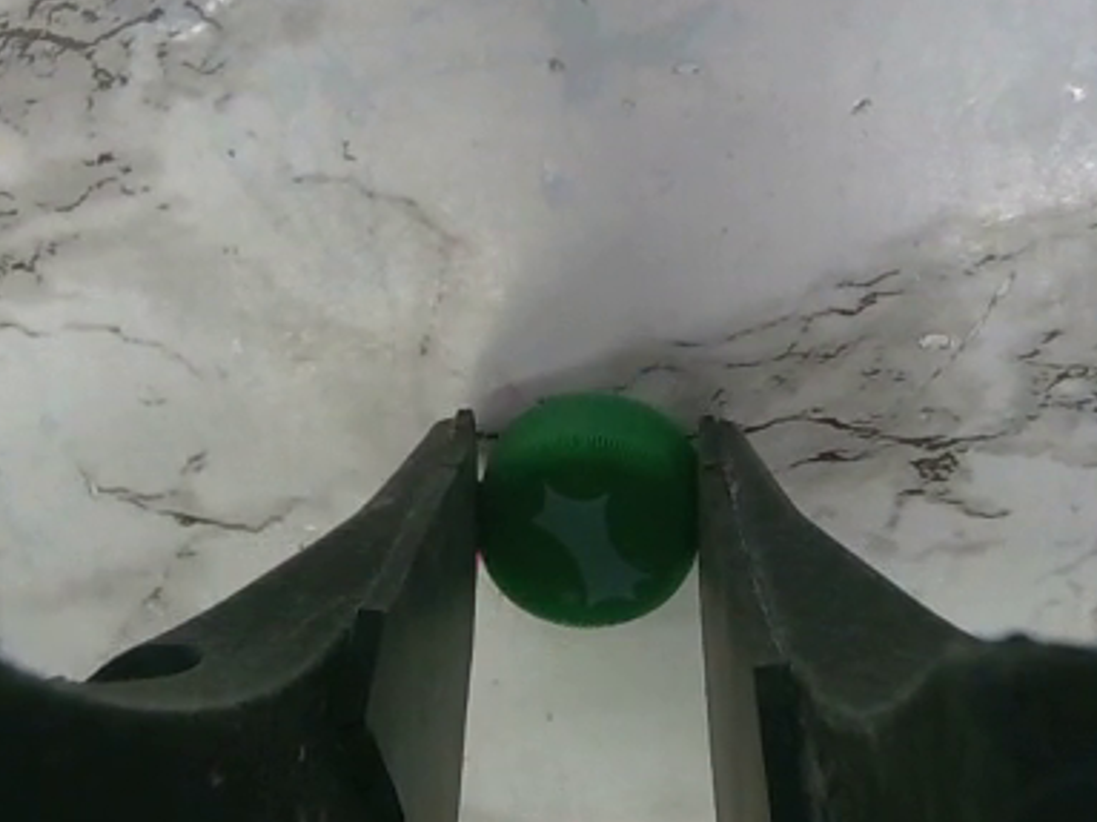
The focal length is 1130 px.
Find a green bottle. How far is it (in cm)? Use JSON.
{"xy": [594, 471], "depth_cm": 14.0}
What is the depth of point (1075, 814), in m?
0.031
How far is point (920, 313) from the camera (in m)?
0.143
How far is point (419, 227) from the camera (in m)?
0.146
